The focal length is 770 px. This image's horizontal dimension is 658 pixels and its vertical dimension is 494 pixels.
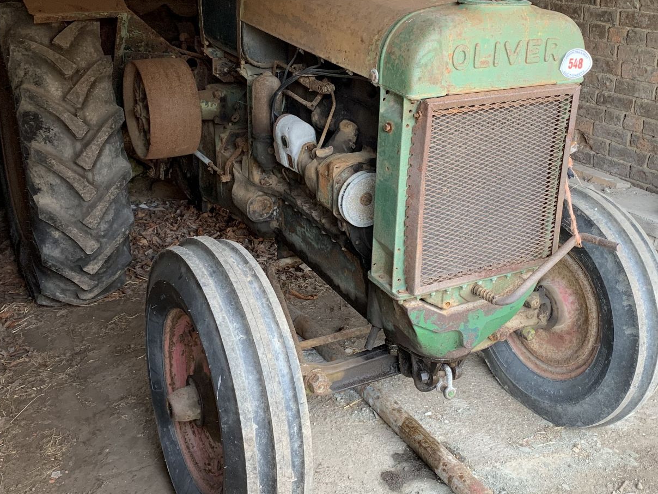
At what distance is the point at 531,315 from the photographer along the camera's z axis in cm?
243

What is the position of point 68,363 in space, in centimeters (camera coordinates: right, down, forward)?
(-101, 45, 304)

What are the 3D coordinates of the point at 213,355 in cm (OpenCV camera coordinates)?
(-28, 26, 189)

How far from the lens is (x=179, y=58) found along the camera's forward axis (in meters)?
3.03

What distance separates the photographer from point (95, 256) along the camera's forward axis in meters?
3.08

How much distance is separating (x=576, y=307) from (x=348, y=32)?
3.95 ft

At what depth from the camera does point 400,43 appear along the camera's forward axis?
5.95 feet

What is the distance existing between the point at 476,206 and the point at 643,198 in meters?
2.13

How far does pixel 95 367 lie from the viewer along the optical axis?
3016mm

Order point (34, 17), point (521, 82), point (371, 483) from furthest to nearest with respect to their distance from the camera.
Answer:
point (34, 17)
point (371, 483)
point (521, 82)

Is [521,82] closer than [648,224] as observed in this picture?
Yes

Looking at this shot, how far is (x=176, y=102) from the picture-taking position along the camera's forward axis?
2.89 metres

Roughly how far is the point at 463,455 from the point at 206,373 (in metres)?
0.96

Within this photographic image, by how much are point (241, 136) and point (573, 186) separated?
1.30m

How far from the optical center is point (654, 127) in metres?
3.86

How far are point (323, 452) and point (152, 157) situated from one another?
1.32 m

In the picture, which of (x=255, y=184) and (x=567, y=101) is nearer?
(x=567, y=101)

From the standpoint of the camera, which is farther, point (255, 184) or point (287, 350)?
point (255, 184)

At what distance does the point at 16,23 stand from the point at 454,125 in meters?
1.98

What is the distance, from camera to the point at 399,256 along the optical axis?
6.56 feet

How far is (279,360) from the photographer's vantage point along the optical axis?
186cm

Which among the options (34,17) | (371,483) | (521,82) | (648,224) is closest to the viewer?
(521,82)

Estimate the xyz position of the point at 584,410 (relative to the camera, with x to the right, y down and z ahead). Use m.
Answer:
(0.85, 0.54, 2.54)
